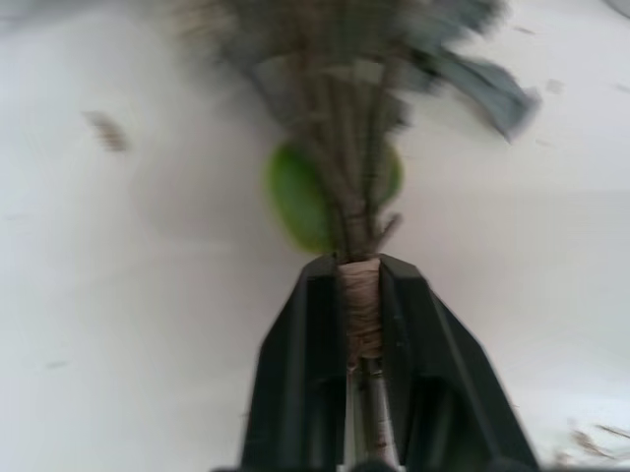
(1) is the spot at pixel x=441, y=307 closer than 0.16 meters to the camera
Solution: yes
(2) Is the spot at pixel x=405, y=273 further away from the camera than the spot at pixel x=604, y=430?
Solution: no
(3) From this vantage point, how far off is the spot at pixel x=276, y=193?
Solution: 0.111 meters
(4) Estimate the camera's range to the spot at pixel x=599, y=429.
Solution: 0.131 meters
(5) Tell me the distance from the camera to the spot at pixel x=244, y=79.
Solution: 0.109 meters
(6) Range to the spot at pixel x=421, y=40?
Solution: 0.106 meters
